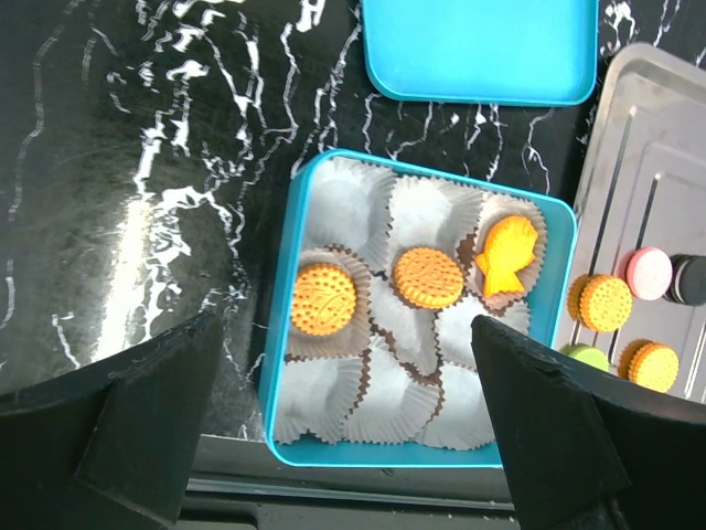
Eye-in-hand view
**Question:** right or left: the blue box at (307,452) position relative to gripper in the photo?
[1] left
[2] right
**Answer:** 1

**Question:** which direction does the orange cookie at (427,276) need to be dragged to reach the pink cookie at (648,275), right or left?
[1] right
[2] left
**Answer:** 1

**Question:** To head to the pink cookie at (648,275), should the blue box at (307,452) move down or up in the image?
[1] down
[2] up
**Answer:** 2

**Question:** Does pushing the gripper 6 cm ahead make its fingertips overshoot the orange cookie at (427,276)?
[1] Yes
[2] No
**Answer:** 2

